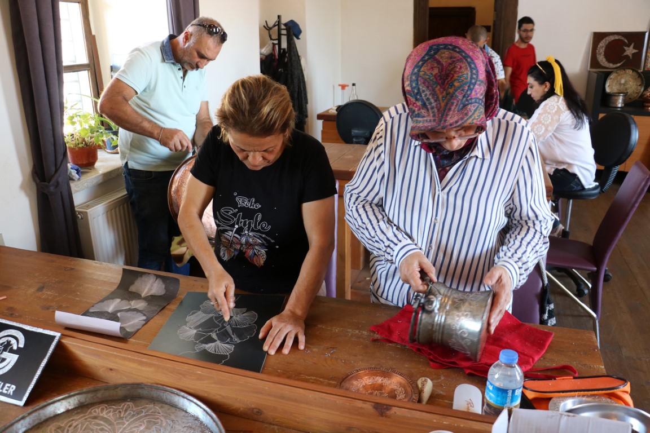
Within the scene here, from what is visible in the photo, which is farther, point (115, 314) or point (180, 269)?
point (180, 269)

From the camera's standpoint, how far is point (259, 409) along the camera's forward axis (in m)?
1.06

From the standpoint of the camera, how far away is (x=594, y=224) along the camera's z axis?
447cm

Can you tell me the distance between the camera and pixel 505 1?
6039mm

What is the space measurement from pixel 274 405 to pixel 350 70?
21.1 ft

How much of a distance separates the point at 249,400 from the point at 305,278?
45 cm

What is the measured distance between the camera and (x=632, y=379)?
237 cm

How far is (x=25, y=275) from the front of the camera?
169 cm

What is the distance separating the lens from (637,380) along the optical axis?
7.74ft

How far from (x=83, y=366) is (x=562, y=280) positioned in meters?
3.09

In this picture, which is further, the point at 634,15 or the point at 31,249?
the point at 634,15

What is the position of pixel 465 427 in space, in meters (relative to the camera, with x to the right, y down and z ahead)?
(0.25, 0.37, 0.92)

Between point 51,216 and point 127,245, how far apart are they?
2.06 feet

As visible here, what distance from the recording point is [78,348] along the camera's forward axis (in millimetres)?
1203

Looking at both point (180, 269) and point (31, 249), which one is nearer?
point (31, 249)

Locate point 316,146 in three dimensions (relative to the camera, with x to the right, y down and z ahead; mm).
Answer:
(-23, -201, 1509)

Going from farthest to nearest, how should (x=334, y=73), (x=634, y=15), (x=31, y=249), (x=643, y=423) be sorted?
(x=334, y=73) → (x=634, y=15) → (x=31, y=249) → (x=643, y=423)

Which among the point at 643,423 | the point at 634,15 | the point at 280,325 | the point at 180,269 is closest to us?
the point at 643,423

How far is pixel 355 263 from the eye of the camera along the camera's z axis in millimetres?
3461

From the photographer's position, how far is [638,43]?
570 centimetres

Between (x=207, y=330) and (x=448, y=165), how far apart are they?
2.54 feet

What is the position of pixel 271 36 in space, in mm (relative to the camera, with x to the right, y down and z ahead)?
(-587, -1984, 5816)

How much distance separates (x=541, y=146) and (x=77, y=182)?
9.18ft
